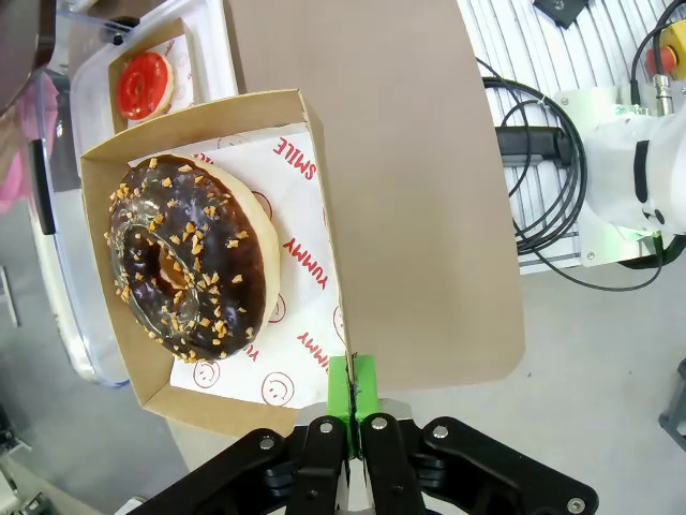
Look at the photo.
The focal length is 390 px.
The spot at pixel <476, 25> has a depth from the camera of 44.3 centimeters.
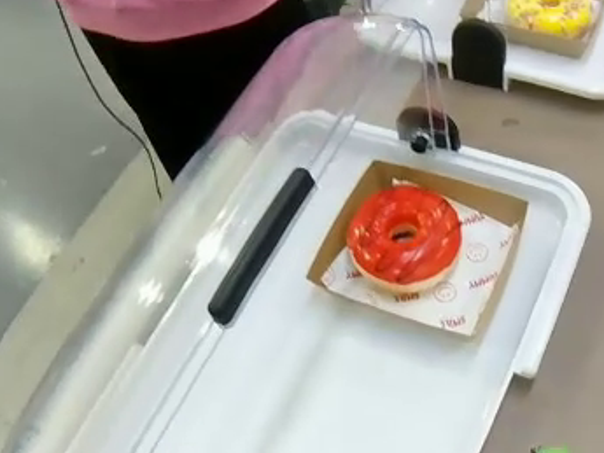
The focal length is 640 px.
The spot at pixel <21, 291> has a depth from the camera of 186.2 centimeters.
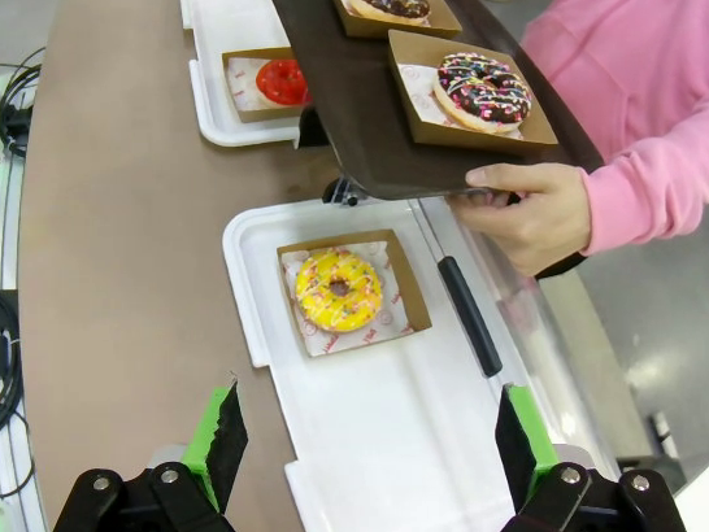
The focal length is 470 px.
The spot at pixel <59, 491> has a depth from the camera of 36.2 centimeters.
